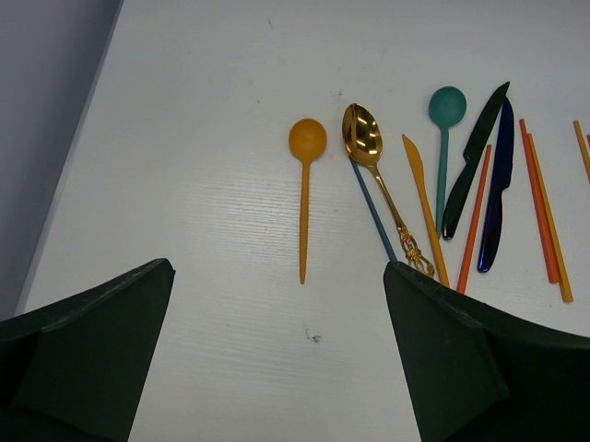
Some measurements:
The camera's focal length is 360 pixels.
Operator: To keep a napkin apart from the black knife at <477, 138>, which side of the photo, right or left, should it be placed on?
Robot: Left
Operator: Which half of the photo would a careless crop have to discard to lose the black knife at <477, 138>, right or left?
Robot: Right
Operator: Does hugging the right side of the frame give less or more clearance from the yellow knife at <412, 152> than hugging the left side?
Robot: Less
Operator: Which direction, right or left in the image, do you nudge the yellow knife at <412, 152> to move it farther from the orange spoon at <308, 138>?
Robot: Right
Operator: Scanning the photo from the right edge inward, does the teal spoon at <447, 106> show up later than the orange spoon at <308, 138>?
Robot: No
